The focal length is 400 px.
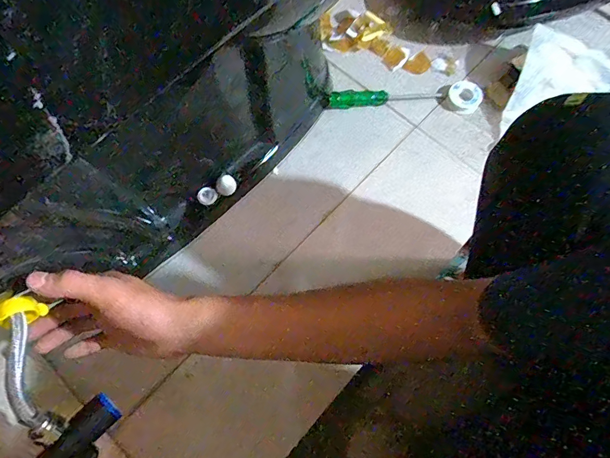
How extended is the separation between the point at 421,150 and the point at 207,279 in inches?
14.51

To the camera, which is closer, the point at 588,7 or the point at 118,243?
the point at 118,243

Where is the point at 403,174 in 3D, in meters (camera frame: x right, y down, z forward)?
(0.153, -0.085, 0.622)

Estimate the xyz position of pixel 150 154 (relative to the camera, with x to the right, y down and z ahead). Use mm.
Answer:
(-187, -90, 483)

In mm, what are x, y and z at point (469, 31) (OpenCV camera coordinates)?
(286, -343, 695)

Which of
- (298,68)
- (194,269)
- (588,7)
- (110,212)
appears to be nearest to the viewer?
(110,212)

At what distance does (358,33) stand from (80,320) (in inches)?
23.01

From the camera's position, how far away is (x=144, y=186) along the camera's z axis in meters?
0.493

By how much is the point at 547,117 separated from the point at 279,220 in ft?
1.146

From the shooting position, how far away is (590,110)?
0.294 meters

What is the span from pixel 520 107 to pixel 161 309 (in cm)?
58.9

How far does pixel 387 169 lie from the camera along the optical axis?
0.621 metres

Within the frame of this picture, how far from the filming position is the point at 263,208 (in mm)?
568

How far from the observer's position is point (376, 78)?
2.154ft

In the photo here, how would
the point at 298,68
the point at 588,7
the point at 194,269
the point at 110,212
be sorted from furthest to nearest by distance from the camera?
1. the point at 588,7
2. the point at 298,68
3. the point at 194,269
4. the point at 110,212

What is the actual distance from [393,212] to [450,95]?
0.744 feet

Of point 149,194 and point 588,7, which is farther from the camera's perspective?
point 588,7

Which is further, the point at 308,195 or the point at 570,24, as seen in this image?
the point at 570,24

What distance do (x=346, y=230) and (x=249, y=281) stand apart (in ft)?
0.505

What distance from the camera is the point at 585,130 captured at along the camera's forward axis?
307 millimetres

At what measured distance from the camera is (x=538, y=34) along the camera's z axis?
64.4 cm

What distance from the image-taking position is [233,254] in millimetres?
550

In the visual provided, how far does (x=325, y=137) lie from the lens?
61.6 cm
